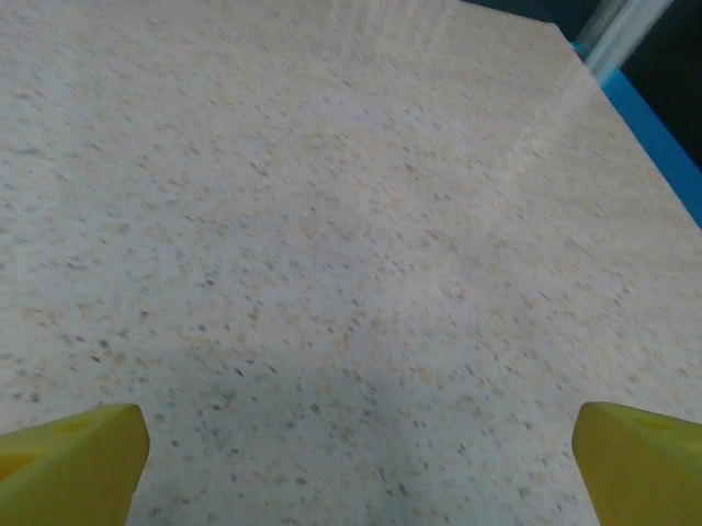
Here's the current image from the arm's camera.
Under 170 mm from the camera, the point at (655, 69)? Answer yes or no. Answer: No
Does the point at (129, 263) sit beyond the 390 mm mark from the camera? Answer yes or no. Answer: No
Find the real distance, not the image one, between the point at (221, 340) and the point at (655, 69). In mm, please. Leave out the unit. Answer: 474
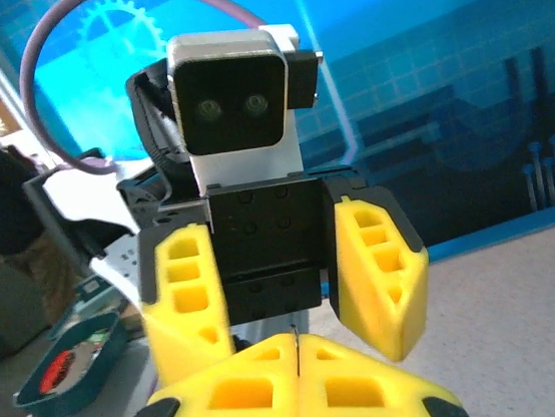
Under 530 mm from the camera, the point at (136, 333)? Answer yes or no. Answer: No
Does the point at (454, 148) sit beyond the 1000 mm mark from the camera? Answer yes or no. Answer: No
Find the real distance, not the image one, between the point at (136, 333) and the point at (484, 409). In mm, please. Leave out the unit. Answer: 770
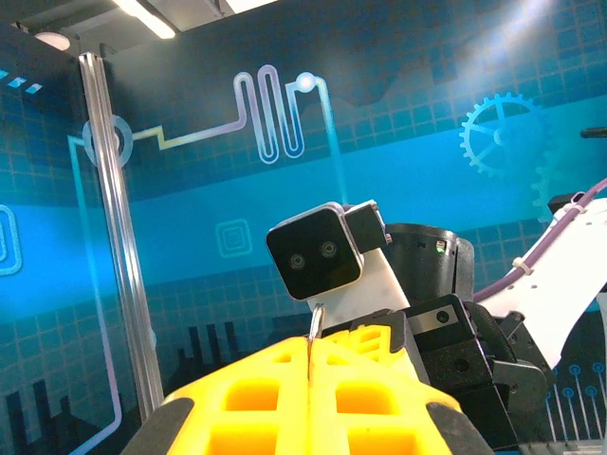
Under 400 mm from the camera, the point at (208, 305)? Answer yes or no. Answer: No
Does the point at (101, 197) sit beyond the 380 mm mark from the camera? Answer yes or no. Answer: Yes
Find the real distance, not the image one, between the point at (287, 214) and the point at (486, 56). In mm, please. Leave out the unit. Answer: 471
